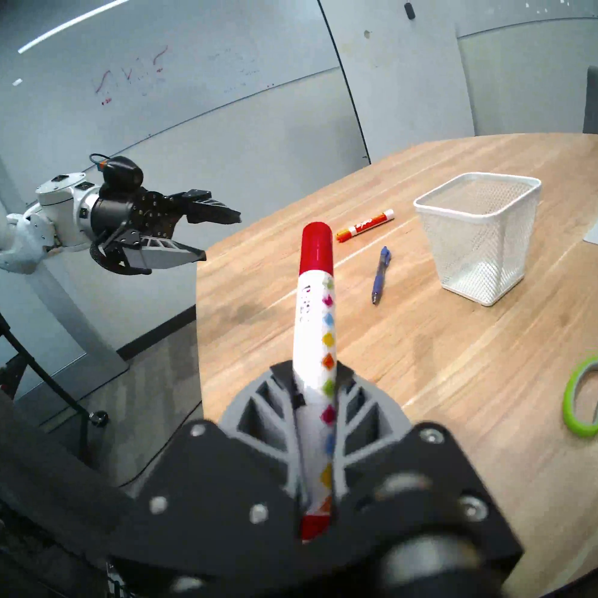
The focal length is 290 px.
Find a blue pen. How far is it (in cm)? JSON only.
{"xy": [385, 256], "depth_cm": 43.9}
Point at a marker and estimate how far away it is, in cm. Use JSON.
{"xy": [316, 291], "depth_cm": 12.6}
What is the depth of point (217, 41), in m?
1.590
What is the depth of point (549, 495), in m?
0.145
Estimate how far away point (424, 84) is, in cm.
205.3
